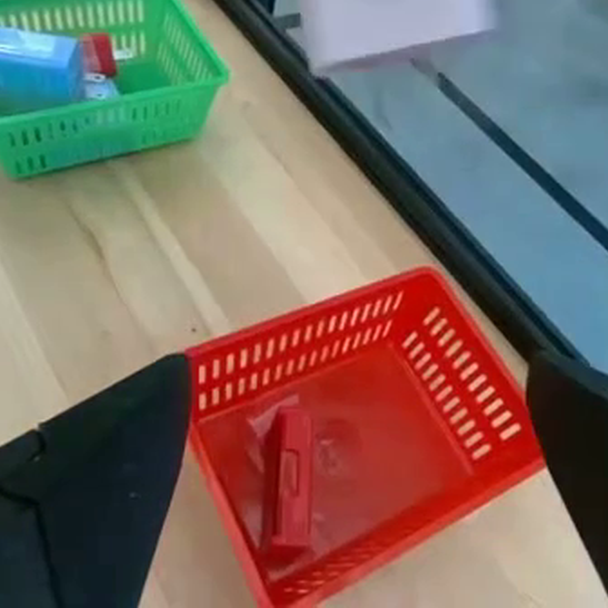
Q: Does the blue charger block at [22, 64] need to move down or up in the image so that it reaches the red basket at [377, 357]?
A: Down
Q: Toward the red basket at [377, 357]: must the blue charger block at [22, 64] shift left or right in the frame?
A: Right
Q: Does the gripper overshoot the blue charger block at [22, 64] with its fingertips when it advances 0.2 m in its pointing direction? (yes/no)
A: No
